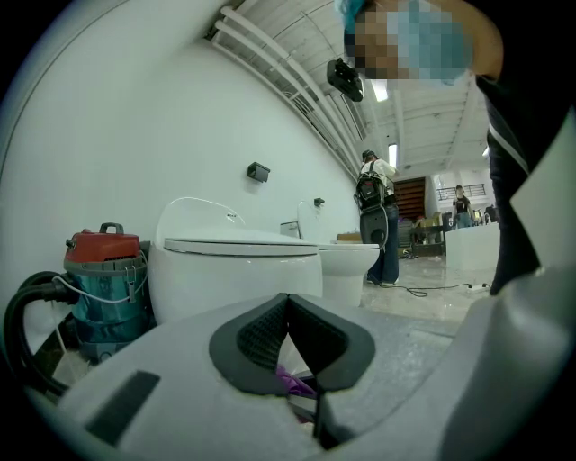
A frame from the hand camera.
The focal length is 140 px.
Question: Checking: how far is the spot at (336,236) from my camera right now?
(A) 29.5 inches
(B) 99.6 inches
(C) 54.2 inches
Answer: (B)

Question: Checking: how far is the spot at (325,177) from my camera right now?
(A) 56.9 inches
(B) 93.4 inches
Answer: (B)

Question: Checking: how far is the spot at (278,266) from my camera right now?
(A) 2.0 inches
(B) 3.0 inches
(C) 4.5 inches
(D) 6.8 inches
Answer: (D)

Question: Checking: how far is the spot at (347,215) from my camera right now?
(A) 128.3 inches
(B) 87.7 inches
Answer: (A)

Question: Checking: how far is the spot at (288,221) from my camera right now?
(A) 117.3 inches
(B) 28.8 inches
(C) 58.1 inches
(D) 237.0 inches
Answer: (C)

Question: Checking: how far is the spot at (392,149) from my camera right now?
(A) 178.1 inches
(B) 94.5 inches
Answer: (B)

